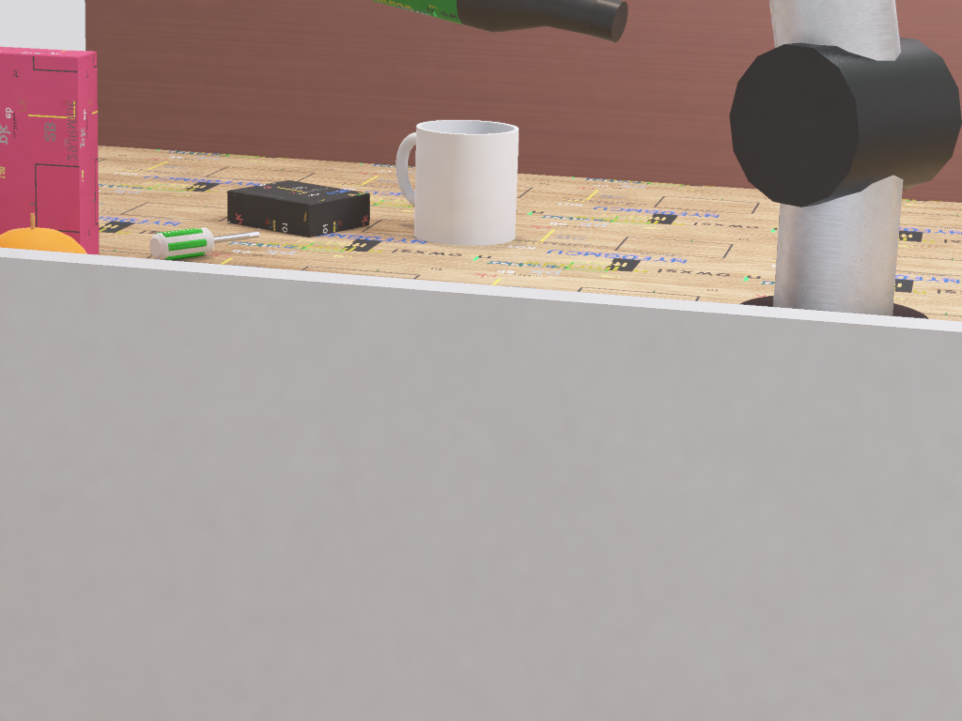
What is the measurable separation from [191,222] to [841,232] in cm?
67.9

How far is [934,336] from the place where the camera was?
3.018 feet

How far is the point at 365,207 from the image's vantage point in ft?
6.15

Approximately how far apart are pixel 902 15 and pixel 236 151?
67.1 cm

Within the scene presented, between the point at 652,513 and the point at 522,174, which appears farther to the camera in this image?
the point at 522,174

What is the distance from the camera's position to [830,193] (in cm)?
136.0

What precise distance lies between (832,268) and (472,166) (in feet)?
1.55

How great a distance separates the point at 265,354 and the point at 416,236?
33.74 inches

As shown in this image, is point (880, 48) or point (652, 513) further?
point (880, 48)

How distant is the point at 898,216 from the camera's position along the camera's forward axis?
1.41 meters

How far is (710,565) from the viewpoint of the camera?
965 millimetres

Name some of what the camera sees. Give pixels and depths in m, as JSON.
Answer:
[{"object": "mug", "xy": [462, 181], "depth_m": 1.799}]

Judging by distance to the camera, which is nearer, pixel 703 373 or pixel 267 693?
pixel 703 373

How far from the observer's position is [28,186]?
1533 mm

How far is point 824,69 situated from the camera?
1.35m

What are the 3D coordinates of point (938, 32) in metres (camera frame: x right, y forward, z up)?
(0.424, 2.057, 0.305)

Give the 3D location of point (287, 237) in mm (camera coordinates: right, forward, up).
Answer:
(-158, 1821, 101)

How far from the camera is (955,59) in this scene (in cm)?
206.0
